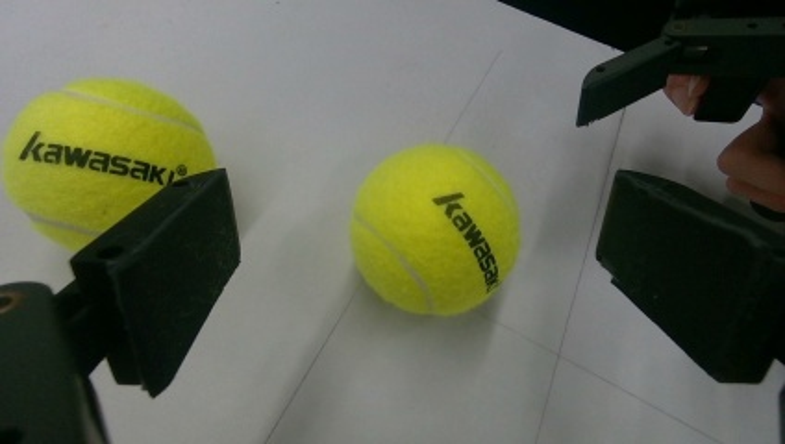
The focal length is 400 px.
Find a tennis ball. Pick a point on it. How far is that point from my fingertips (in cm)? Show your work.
Where the fingertips would meet: pixel (409, 204), depth: about 10.8 cm
Tennis ball: pixel (434, 221), depth: about 13.0 cm
Forward = object depth - fingertip depth = 13.0 - 10.8 = 2.2 cm
Right of the fingertips: about 0.9 cm
Down from the fingertips: about 0.4 cm
Straight-line distance = sqrt(forward^2 + right^2 + down^2) = sqrt(2.2^2 + 0.9^2 + 0.4^2) = 2.4 cm
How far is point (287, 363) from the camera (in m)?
0.159
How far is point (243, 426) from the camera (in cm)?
14.5
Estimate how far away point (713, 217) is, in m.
0.068
